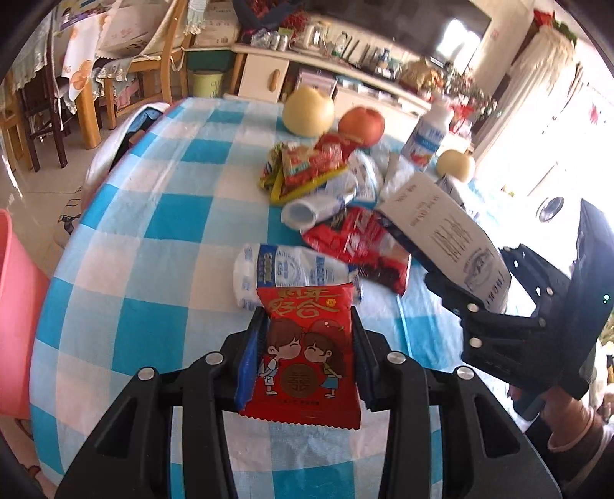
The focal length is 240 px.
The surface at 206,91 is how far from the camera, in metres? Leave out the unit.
1.110
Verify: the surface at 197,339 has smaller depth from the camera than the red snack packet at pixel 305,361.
No
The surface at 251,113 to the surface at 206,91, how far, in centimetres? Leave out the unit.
121.4
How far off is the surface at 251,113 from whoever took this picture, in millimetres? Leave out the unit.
343
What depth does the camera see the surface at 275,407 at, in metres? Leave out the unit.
0.086
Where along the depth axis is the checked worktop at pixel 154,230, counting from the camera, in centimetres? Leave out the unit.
17.3
